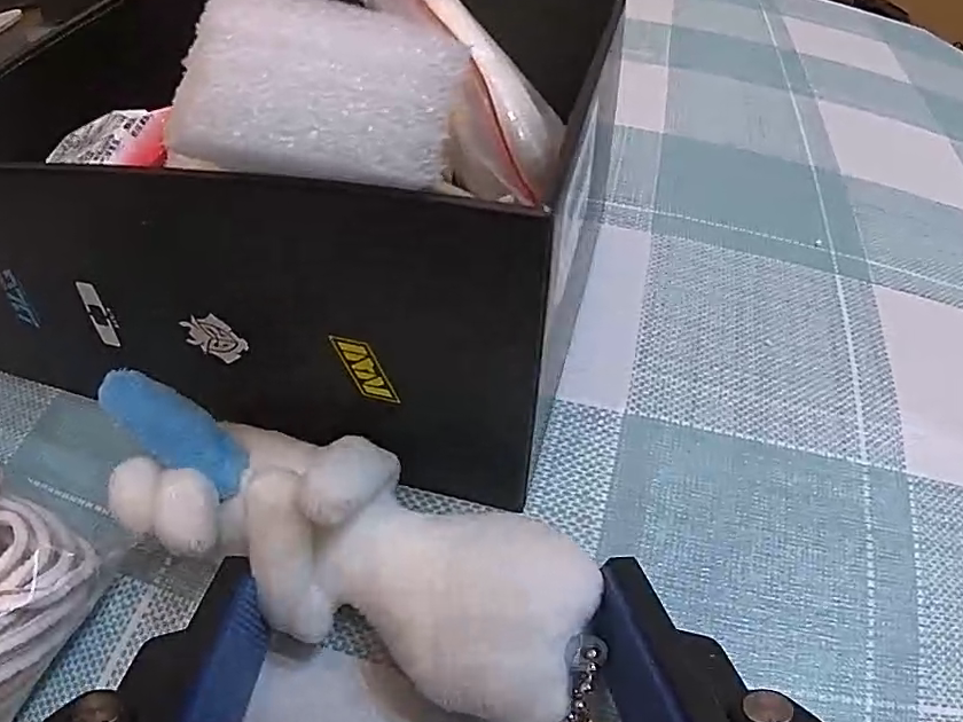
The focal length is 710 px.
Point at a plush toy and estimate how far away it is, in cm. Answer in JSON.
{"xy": [476, 602], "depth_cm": 10.6}
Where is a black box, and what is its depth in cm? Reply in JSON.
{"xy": [412, 323], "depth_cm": 11.4}
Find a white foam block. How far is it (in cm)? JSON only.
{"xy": [297, 85], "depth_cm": 8.3}
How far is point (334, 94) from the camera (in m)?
0.084
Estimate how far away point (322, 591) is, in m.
0.115
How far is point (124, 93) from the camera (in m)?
0.217
